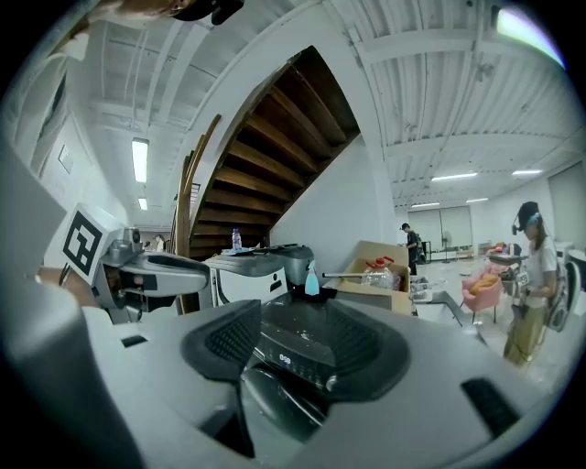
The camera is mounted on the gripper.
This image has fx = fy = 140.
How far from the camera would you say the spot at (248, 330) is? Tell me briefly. The camera is 9.2 centimetres from the spot at (248, 330).
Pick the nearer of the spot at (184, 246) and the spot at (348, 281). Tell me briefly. the spot at (348, 281)
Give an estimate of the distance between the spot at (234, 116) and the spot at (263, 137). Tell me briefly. The distance is about 30.1 centimetres.
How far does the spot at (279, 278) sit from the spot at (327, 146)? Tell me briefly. Around 161.8 centimetres.
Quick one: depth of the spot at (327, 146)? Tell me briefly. 155.0 centimetres or so.
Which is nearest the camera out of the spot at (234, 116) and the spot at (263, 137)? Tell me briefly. The spot at (234, 116), it seems.
